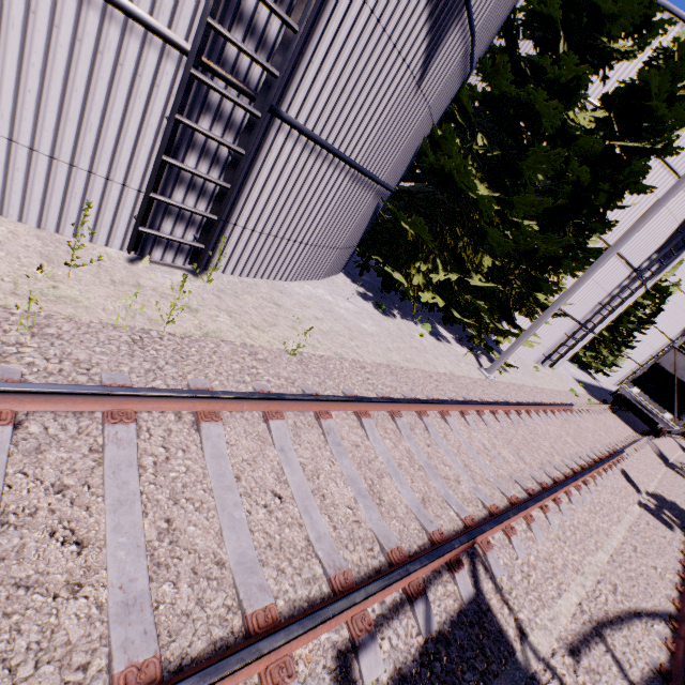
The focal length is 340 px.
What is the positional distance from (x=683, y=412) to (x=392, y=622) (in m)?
22.6

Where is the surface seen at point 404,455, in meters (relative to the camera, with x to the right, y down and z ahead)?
(0.88, 1.62, 4.92)

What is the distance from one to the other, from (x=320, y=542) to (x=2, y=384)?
277 cm

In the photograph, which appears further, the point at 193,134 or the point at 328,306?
the point at 328,306

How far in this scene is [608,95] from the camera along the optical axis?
35.4 feet

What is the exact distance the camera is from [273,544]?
114 inches

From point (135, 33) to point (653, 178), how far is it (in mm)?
17315

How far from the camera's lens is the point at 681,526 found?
31.7ft

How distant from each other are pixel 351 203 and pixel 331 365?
3923 mm

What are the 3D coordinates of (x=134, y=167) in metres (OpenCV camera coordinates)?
(-2.76, -2.32, 4.54)

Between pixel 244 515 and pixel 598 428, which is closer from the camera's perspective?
pixel 244 515

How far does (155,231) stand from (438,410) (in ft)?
18.3

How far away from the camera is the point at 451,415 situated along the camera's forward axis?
6652mm

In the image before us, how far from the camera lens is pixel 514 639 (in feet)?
12.1

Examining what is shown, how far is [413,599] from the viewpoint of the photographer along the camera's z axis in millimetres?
3145

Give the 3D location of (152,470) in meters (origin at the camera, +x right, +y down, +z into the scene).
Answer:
(-1.56, 1.05, 2.81)

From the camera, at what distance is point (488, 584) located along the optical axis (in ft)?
13.0

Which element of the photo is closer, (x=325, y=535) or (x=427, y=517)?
(x=325, y=535)

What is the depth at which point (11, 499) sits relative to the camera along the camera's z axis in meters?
2.19

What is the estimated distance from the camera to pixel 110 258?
488 centimetres

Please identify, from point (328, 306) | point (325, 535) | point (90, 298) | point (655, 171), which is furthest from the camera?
point (655, 171)

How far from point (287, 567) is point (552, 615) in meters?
3.82

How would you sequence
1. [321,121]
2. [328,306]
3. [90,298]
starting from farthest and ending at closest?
[328,306]
[321,121]
[90,298]
